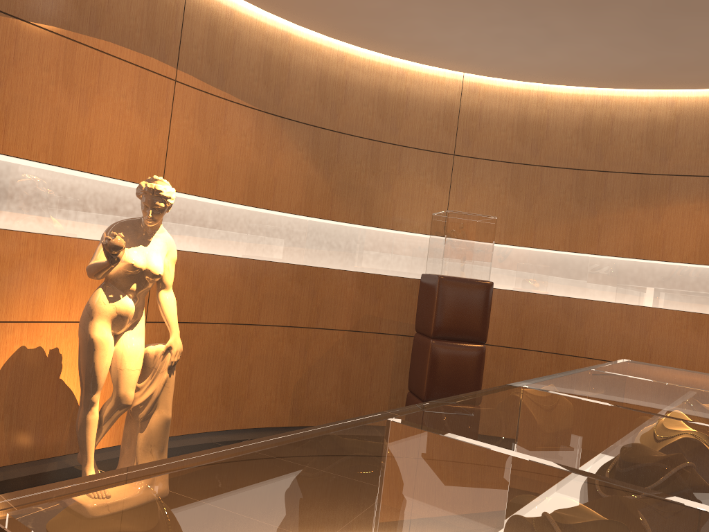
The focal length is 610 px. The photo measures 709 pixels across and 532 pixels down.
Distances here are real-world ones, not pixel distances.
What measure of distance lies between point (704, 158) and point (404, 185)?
2.53 metres

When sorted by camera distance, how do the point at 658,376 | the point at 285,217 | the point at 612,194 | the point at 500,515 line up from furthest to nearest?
the point at 612,194
the point at 285,217
the point at 658,376
the point at 500,515

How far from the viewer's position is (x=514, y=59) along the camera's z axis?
4974 mm

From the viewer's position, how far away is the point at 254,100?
4720 mm

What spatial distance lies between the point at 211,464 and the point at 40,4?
11.8 feet

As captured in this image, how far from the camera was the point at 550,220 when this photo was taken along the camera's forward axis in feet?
18.2

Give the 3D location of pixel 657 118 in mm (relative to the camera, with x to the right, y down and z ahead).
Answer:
(2640, -1288, 5352)

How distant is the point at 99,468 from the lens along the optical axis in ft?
12.9

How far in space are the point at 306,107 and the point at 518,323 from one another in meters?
2.66

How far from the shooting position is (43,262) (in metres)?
3.58

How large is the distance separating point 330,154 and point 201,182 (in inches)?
46.9

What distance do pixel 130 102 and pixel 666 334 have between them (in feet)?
15.1

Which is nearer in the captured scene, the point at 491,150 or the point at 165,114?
the point at 165,114

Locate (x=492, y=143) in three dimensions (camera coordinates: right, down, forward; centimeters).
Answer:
(125, -111, 557)

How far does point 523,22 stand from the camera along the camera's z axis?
14.0ft

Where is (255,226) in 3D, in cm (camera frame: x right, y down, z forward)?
(-77, -31, 482)

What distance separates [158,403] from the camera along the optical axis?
348 centimetres

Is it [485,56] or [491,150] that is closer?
[485,56]

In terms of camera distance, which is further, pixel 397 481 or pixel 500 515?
pixel 397 481

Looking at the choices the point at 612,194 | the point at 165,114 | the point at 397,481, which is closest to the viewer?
the point at 397,481

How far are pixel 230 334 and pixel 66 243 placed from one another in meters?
1.46

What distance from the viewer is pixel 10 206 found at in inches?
134

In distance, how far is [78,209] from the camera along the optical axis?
373cm
